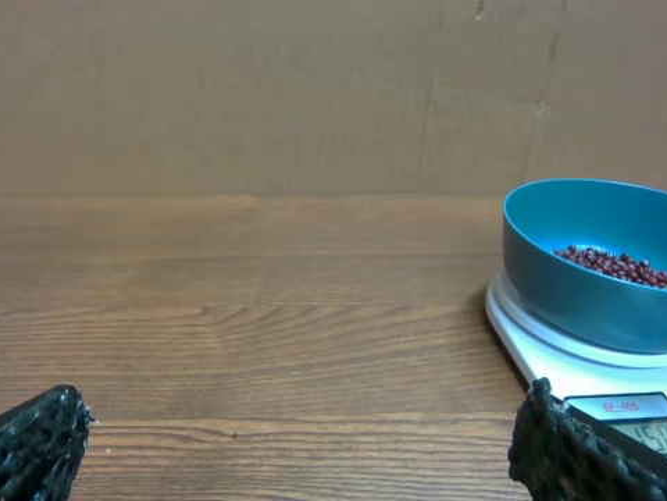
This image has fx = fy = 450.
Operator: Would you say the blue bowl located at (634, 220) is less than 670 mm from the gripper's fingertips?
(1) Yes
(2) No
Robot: (1)
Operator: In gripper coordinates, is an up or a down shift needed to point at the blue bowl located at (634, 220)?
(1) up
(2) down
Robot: (2)
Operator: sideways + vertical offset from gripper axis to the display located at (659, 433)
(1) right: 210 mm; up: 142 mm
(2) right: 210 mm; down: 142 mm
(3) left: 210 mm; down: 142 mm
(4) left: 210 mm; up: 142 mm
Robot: (2)
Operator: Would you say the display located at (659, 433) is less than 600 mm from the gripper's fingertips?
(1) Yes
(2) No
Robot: (1)
